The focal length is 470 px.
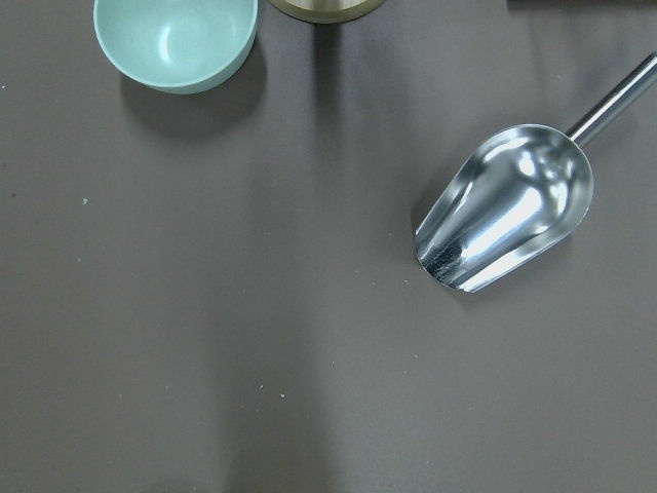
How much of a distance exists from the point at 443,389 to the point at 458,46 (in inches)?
11.77

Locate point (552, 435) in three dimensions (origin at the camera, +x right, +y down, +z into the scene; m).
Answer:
(0.182, 0.156, 0.388)

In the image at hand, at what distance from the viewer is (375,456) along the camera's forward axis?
394 millimetres

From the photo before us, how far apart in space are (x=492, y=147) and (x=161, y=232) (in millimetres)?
290

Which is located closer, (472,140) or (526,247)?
(526,247)

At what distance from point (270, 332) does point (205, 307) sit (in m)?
0.06

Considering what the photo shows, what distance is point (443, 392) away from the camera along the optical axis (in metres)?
0.40

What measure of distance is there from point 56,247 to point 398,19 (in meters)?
0.37

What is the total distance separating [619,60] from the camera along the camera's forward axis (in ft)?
1.36

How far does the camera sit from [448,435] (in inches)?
15.45

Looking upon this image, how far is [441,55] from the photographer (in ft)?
1.39

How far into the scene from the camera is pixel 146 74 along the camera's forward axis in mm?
408

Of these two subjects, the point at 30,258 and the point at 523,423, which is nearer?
the point at 523,423

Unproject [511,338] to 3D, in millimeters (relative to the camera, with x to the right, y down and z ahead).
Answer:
(152, 78, 397)

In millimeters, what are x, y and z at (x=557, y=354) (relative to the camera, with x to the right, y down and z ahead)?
(189, 91, 394)

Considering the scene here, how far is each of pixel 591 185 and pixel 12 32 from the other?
20.92 inches

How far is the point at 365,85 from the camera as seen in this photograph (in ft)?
1.39

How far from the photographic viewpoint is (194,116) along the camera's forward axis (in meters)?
0.43

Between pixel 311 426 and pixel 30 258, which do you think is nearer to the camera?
pixel 311 426

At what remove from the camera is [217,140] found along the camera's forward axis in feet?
1.40

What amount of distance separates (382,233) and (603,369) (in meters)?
0.21
